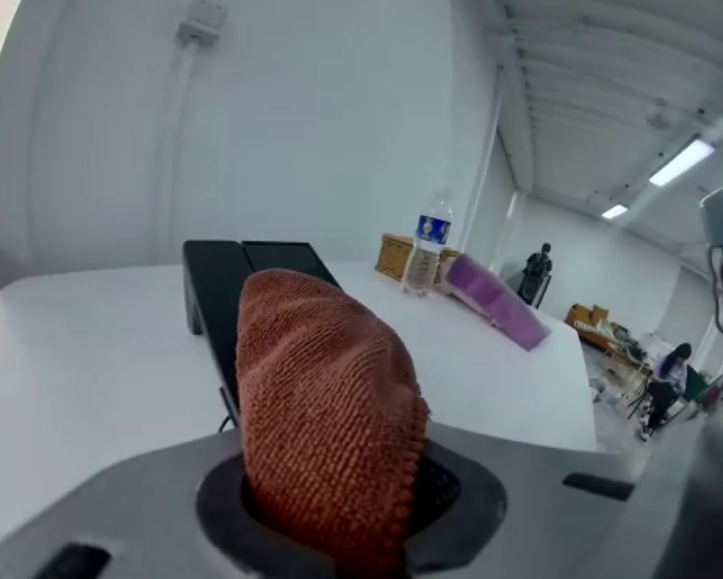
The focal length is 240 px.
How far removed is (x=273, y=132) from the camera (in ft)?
1.569

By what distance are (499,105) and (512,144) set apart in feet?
4.260

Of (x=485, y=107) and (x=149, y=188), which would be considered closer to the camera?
(x=149, y=188)

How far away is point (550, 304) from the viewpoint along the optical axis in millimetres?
4045

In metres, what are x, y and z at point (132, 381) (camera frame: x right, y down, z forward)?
(-0.177, 0.071, 0.128)

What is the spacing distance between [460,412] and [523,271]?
5017 mm

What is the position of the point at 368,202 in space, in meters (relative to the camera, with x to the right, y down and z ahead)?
(0.027, -0.310, 0.815)

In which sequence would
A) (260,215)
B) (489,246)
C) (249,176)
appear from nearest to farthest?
(249,176), (260,215), (489,246)

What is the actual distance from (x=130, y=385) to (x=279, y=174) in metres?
0.547

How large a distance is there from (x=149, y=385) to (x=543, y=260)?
5.206 m

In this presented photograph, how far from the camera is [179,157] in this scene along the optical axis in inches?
13.95

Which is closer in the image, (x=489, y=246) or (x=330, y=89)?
(x=330, y=89)

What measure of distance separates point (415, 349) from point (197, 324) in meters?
0.250

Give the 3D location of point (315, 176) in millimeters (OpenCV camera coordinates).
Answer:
(-125, -317, 613)

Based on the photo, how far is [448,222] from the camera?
1.375 feet

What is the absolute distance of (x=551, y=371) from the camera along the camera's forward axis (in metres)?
0.313

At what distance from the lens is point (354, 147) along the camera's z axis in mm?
676

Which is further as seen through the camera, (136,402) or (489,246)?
(489,246)

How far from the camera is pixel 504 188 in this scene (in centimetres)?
300.6

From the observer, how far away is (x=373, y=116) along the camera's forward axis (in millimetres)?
682

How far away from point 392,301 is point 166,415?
0.374m

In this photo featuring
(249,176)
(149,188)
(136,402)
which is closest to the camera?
(136,402)

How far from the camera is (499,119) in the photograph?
1.933m
